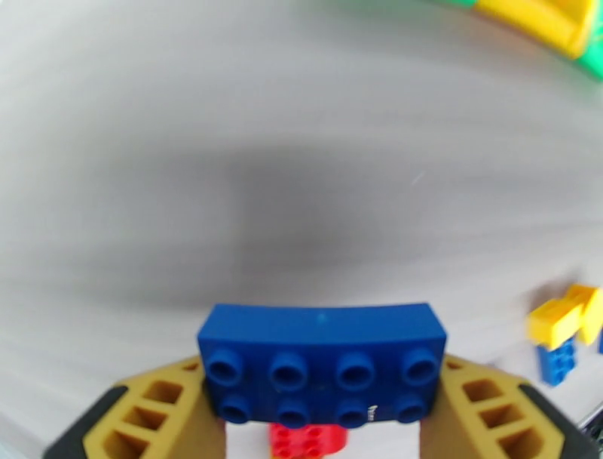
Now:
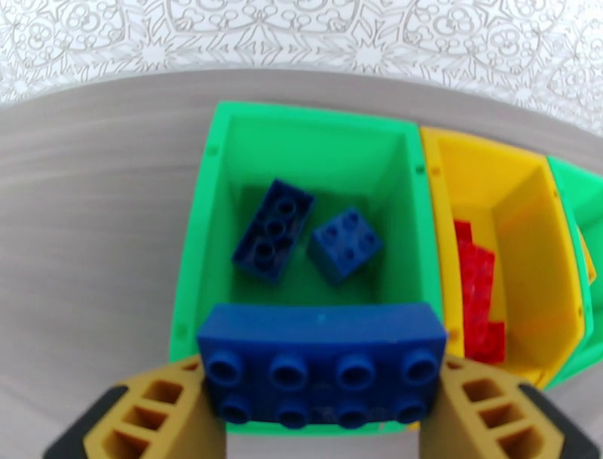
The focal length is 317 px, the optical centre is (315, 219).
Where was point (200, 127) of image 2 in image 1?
out of view
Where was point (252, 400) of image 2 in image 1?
on the gripper
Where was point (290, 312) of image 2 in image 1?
on the gripper
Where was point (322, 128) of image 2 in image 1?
out of view
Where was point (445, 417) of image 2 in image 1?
on the gripper
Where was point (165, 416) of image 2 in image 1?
on the gripper
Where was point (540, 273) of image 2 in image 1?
out of view
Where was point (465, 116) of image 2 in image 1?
out of view
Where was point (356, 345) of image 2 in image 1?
on the gripper
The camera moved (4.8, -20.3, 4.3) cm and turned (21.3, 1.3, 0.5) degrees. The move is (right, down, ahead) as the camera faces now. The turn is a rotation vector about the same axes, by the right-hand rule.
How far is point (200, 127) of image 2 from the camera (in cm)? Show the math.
Match in image 1: out of view, so can't triangulate
Depth by eye ≈ 25.0 cm
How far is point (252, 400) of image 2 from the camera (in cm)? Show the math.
Match in image 1: it moves with the camera, so can't triangulate
Depth by eye ≈ 7.0 cm
